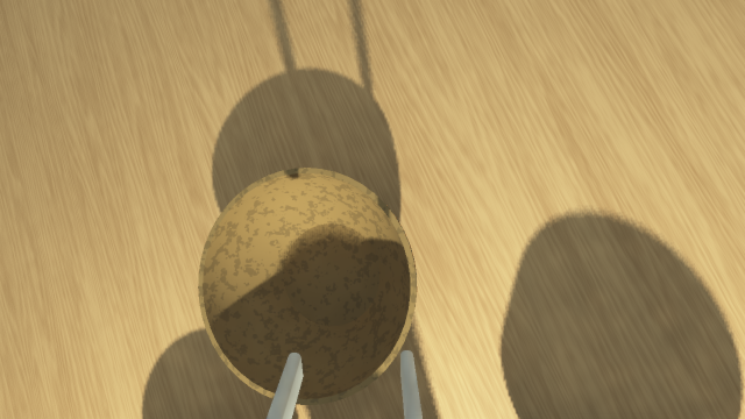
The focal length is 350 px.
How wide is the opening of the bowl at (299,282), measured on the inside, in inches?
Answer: 3.9
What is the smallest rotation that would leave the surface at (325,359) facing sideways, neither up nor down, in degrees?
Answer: 34
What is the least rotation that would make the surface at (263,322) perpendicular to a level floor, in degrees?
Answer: 35
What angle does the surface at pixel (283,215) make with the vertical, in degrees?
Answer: 37
